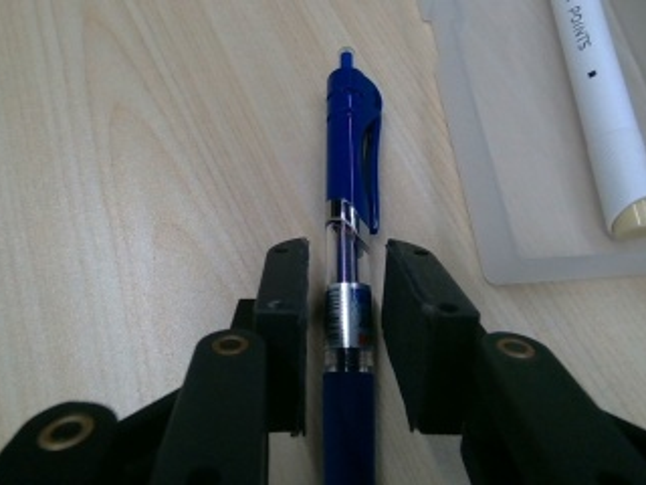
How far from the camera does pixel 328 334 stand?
0.10m

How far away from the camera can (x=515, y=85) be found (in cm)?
14.3

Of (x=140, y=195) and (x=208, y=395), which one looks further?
(x=140, y=195)

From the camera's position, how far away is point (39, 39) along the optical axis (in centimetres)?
13.9

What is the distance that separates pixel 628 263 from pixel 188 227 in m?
0.12

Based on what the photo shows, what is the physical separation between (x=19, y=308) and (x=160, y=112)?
2.67 inches

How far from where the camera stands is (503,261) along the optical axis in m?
0.12

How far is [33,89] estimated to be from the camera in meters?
0.13

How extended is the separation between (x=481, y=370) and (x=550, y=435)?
0.02 meters

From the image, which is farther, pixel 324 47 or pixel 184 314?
pixel 324 47

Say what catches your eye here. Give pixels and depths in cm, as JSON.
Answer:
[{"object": "blue pen", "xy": [350, 192], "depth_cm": 11.5}, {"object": "white marker", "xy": [604, 112], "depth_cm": 12.7}]

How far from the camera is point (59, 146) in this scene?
0.13 meters

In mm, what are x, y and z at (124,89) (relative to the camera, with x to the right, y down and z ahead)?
(-63, -48, 134)

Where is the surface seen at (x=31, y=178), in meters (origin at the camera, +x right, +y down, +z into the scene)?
(-0.084, -0.018, 0.121)

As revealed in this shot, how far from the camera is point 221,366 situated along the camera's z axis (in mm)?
63

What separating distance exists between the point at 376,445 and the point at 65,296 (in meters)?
0.09

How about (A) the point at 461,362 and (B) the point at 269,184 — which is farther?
(B) the point at 269,184

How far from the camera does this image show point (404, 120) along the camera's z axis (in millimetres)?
136
